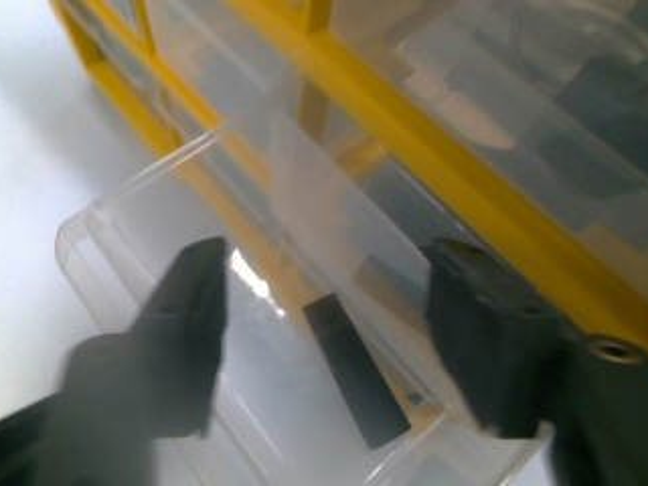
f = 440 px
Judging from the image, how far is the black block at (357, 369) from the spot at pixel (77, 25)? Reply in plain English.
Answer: roughly 33.0 centimetres
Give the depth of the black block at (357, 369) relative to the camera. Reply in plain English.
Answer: Estimated at 17.6 centimetres.
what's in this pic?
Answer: A gripper's dark fingers are over an open clear plastic drawer holding a dark rectangular block, next to a yellow-framed drawer unit.
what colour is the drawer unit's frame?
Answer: The frame is yellow.
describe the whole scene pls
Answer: A clear plastic drawer is pulled out of a yellow-framed unit, with a dark rectangular block lying inside it. Two dark gripper fingers come in from the lower left and right, looking blurry up close. Other transparent drawers in the unit have indistinct items behind them, and the surface off to the left is pale.
